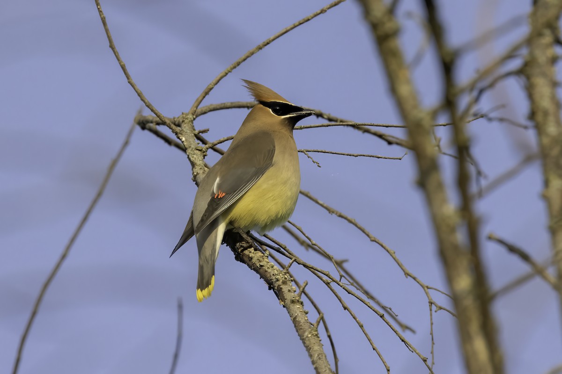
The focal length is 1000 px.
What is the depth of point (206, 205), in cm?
71.0
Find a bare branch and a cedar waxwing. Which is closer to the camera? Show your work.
Bare branch: at (351, 154), depth ≈ 66.9 cm
Cedar waxwing: at (247, 180), depth ≈ 73.6 cm
Comparison: 66.9 < 73.6
Answer: bare branch
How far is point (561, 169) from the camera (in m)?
0.397
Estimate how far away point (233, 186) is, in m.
0.719
